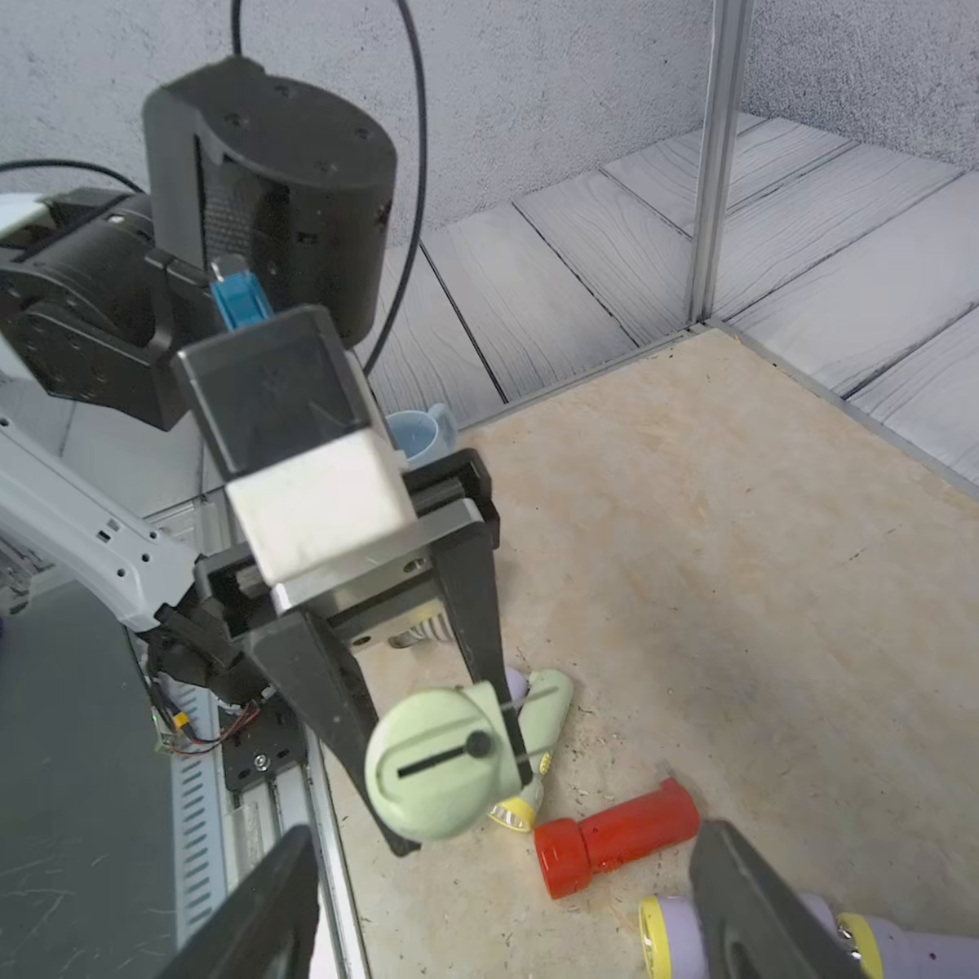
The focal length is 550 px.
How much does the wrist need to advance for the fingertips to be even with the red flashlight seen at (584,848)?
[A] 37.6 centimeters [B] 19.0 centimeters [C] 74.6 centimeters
B
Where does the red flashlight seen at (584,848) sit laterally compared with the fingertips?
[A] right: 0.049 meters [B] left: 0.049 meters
A
